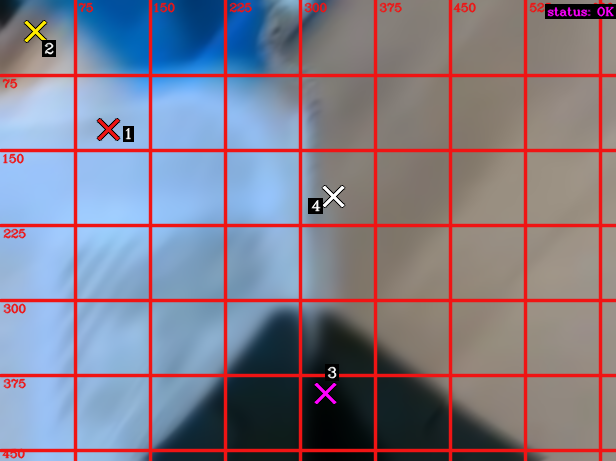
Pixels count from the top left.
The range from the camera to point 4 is twenty-six centimetres.
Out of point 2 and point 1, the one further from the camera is point 2.
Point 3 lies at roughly nine centimetres from the camera.
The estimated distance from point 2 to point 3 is twenty-nine centimetres.
